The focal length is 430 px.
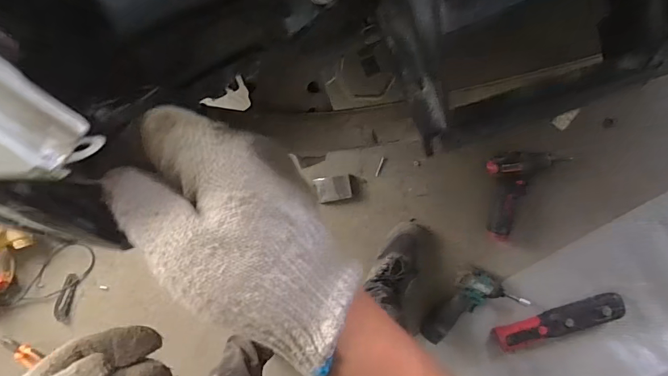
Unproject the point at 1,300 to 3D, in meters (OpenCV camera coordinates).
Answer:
(-0.907, 0.308, 1.164)

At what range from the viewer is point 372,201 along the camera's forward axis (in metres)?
1.051

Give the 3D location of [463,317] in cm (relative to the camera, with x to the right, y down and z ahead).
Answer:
(30.8, 30.8, 101.1)

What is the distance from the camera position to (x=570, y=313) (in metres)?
1.016

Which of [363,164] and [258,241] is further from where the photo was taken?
[363,164]

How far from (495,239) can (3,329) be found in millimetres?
1348

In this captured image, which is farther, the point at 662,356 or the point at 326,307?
the point at 662,356

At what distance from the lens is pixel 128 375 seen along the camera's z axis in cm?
27.5

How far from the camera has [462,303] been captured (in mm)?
1003

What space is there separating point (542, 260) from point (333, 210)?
522mm

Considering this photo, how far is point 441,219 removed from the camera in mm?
1033

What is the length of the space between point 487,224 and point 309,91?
727 millimetres

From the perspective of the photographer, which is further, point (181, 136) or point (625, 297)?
point (625, 297)

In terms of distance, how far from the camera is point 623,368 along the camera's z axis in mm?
1015

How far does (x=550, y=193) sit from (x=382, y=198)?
38.6 centimetres

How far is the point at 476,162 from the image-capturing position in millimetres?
983

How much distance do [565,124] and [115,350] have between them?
0.997 metres

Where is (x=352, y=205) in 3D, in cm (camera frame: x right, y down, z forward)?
(4.6, 4.3, 105.7)

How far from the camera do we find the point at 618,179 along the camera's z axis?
97.3 cm

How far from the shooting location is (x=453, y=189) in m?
1.016

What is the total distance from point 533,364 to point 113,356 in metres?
1.057
